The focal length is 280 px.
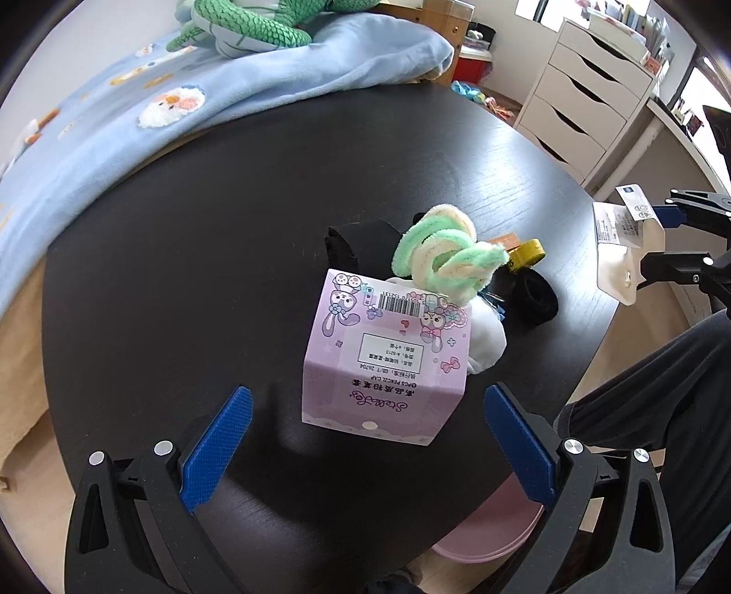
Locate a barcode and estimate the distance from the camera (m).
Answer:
(401,304), 0.112 m

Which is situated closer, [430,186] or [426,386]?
[426,386]

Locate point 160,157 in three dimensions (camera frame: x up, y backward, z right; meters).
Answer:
(0.160, -0.203, -0.221)

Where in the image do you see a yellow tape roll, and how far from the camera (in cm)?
(529,251), 15.9 cm

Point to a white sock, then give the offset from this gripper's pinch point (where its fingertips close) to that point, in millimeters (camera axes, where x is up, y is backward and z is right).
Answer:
(487,342), offset (18, 2, 58)

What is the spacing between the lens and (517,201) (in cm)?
21.8

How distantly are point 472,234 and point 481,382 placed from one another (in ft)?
0.273

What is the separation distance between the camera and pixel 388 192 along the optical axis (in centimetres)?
19.9

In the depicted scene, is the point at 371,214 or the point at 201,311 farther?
the point at 371,214

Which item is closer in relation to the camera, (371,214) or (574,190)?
(371,214)

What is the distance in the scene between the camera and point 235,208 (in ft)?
0.588

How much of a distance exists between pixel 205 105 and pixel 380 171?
212 millimetres

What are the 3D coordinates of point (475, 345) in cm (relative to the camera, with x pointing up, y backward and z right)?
(-1.7, -12.7, 5.1)

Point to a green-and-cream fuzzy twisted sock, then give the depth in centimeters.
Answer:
[443,254], 10.5 centimeters

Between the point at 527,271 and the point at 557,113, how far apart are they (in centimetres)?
95.4

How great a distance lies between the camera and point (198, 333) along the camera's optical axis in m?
0.139

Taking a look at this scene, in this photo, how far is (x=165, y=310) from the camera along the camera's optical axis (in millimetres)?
142

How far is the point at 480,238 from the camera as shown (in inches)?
7.51

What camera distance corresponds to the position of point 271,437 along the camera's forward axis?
123mm

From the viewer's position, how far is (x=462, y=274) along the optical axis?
100mm

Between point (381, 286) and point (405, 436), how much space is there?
72mm
